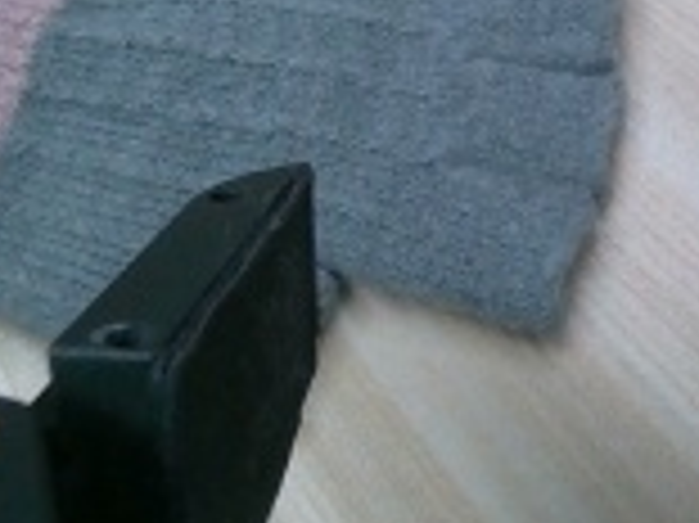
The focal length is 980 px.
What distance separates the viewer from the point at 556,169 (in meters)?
0.158

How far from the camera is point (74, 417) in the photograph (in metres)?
0.072

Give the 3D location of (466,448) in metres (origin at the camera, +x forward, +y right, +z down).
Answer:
(0.151, 0.018, 0.028)

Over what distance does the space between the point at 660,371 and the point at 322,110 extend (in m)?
0.072

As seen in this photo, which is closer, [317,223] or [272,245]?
[272,245]

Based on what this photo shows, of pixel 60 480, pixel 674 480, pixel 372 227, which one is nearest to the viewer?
pixel 60 480

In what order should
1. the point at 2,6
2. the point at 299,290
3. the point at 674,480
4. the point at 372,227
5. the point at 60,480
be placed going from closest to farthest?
1. the point at 60,480
2. the point at 299,290
3. the point at 674,480
4. the point at 372,227
5. the point at 2,6

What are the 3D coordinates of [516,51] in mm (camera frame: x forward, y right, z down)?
(168, 29, -37)

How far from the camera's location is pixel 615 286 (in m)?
0.155

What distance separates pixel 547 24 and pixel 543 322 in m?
0.055

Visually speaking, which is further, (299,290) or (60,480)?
(299,290)

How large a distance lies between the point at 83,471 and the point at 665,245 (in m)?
0.109

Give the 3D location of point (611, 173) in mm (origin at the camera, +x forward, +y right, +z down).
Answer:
(163, 45, -15)

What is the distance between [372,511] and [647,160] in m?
0.072

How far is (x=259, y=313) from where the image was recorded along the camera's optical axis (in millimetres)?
86

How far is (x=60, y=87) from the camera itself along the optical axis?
181 mm

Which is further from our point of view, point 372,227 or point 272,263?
point 372,227

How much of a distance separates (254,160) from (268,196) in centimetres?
7.9

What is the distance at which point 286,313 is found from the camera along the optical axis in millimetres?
93

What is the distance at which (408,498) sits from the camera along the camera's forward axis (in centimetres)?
15.0

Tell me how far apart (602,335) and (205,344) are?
3.61 inches

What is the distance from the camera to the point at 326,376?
0.531 feet

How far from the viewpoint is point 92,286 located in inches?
6.61
